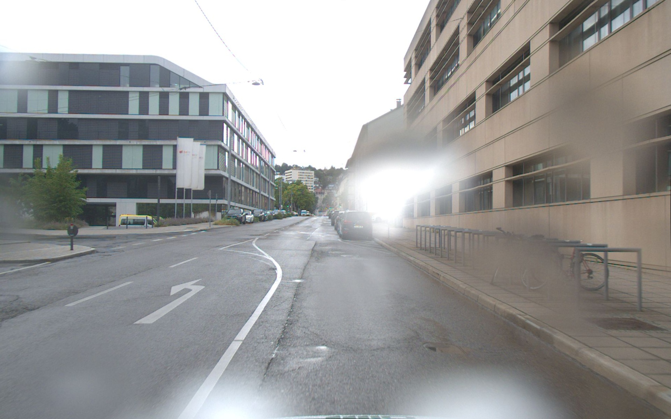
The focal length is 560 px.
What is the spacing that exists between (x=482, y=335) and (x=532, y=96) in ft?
51.6

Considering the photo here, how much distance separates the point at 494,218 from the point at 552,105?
7.57 meters

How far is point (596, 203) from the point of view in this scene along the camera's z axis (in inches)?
629

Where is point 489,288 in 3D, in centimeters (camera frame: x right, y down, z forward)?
(281, 149, 1065)

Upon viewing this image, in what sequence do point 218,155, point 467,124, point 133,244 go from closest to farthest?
1. point 133,244
2. point 467,124
3. point 218,155

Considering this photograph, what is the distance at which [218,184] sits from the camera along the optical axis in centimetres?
7671

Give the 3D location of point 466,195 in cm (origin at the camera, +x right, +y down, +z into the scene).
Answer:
(722, -58, 3242)

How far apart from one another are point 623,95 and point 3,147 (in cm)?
8056

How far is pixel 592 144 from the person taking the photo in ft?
52.7

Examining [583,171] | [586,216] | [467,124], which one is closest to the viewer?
[586,216]

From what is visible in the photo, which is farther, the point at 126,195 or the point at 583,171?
the point at 126,195

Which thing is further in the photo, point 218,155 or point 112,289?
point 218,155

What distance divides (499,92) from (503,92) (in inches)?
18.7

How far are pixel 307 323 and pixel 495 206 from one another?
63.4 feet

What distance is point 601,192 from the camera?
15.7 meters

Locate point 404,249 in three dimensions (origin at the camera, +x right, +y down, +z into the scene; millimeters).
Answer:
(2460, 1586, 21729)

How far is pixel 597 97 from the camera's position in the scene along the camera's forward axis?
52.4 feet

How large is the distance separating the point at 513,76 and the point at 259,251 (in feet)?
42.0

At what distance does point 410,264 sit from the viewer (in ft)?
55.0

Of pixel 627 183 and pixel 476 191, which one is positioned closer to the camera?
pixel 627 183

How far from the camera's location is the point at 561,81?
18.4m

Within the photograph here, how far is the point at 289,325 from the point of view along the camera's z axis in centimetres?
767

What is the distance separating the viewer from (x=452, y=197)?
34.0 metres
